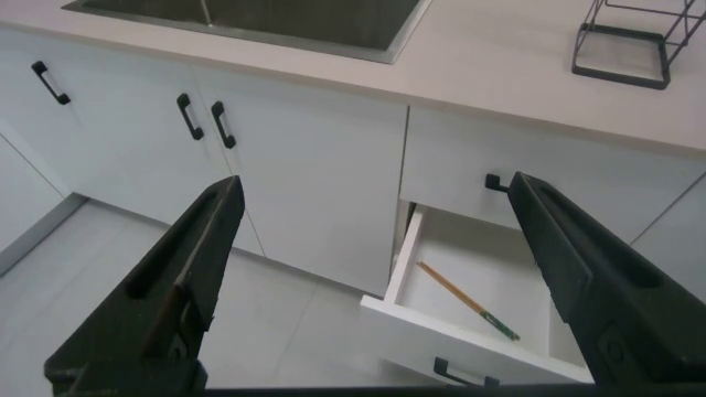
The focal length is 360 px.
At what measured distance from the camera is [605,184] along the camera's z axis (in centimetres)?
49.9

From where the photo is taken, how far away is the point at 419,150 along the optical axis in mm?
573

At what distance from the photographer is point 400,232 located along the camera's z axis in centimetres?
75.7

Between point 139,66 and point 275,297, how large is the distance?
0.715m

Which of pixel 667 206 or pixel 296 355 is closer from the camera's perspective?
pixel 667 206

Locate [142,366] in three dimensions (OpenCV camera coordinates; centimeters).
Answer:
(-3.6, 3.0, 6.5)

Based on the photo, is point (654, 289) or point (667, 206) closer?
point (654, 289)

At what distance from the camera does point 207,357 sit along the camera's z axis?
100.9cm

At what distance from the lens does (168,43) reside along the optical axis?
0.608m

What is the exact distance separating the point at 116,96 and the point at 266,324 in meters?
0.692

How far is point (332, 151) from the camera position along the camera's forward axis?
64.3 cm

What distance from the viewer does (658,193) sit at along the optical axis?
18.88 inches

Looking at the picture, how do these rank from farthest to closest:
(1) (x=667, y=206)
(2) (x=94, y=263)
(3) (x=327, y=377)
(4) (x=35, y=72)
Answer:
1. (2) (x=94, y=263)
2. (3) (x=327, y=377)
3. (4) (x=35, y=72)
4. (1) (x=667, y=206)

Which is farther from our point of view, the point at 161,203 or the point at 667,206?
the point at 161,203

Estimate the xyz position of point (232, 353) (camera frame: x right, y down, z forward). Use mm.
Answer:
(-318, 427, 1018)

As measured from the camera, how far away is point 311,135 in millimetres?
632

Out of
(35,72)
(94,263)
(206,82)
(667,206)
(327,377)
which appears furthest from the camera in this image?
(94,263)

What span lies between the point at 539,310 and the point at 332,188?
1.540ft

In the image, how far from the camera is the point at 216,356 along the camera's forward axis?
39.87 inches

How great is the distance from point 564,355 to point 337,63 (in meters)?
0.592

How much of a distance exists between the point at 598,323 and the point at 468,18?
0.693 m

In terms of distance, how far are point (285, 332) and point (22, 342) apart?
747 mm

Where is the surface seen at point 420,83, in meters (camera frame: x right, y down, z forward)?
(0.102, -0.162, 0.509)
